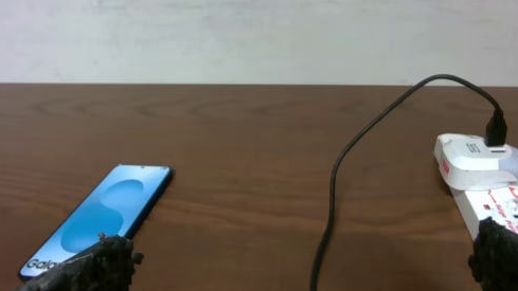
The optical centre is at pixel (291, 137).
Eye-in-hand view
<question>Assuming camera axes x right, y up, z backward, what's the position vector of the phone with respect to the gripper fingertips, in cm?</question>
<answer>(-17.9, -3.8, -25.1)</answer>
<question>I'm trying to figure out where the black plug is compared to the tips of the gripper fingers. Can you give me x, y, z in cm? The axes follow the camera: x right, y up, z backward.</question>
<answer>(19.5, 4.2, -23.1)</answer>
